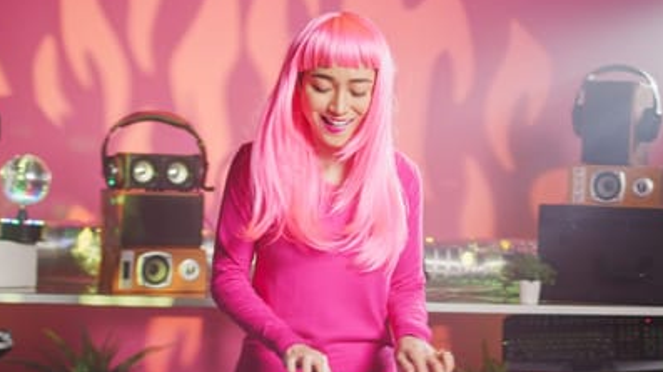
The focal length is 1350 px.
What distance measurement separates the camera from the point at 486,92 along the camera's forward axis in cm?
476

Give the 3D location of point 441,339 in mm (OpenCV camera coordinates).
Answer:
(390, 544, 4749)

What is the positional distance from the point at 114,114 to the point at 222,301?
162 cm

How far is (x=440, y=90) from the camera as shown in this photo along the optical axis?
4730 mm

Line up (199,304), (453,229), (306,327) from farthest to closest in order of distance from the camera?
1. (453,229)
2. (199,304)
3. (306,327)

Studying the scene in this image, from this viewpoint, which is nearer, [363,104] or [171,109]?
[363,104]

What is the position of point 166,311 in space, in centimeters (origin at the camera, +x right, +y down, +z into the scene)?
(-56, 42, 459)

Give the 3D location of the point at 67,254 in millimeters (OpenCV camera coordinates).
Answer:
(-852, 222, 4400)

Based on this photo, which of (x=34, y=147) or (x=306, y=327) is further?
(x=34, y=147)

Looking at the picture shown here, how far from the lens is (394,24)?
470cm

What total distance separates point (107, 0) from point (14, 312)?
1.09 metres

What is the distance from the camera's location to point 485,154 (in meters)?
4.75

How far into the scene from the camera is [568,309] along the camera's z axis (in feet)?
13.6

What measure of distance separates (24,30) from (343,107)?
1738mm

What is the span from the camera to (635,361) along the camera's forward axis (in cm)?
433

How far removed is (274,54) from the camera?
4639 mm

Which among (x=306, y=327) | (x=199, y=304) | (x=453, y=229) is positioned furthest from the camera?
(x=453, y=229)

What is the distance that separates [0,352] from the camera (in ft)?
13.2

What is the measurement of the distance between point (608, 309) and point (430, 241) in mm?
690

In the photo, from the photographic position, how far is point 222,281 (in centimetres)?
313

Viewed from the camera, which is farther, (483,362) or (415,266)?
(483,362)

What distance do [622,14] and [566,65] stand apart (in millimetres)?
280

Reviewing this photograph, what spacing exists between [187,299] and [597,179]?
4.49 ft
